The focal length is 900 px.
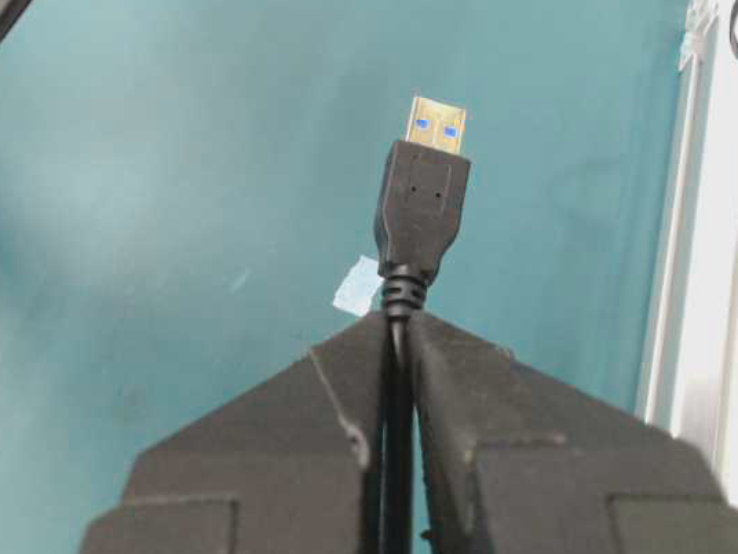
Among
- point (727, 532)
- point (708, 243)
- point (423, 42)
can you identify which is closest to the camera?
point (727, 532)

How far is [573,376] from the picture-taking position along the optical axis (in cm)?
24.0

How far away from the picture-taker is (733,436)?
20.9 centimetres

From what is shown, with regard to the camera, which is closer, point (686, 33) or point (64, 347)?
point (64, 347)

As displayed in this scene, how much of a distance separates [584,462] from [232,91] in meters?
0.210

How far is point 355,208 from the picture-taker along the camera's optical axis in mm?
255

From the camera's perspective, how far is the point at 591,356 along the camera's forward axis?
0.798 ft

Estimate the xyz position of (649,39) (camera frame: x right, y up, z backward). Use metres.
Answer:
(0.090, 0.076, -0.290)

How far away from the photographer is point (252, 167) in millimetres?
257

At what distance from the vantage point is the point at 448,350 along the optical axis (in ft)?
0.405

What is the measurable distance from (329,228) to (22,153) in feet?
0.287

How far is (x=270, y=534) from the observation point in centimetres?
6.9

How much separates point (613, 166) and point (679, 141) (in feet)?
0.066

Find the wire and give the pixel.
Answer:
(422, 199)

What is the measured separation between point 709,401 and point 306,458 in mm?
156

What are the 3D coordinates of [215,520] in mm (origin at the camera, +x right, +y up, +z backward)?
(-12, -19, -70)

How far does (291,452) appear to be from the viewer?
7.8cm

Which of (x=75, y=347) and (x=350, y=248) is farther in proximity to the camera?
(x=350, y=248)
